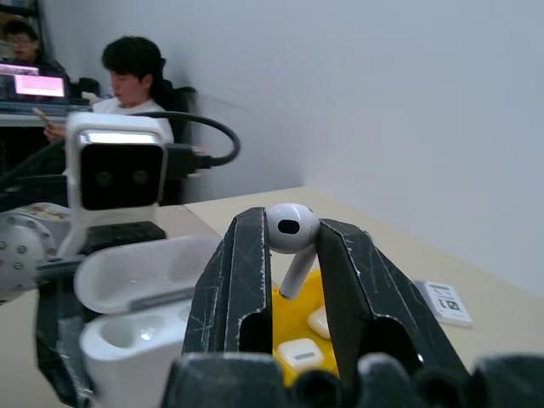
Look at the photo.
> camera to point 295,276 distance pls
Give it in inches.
Depth: 4.6 in.
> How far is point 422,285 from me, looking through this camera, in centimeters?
Point 422,285 sits about 56.1 cm away.
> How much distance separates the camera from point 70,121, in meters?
Its depth is about 0.156 m.
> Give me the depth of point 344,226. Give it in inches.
Close to 3.5 in.
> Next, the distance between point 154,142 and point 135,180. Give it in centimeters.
Around 2.2 cm, point to point.
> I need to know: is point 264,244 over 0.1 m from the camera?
No.
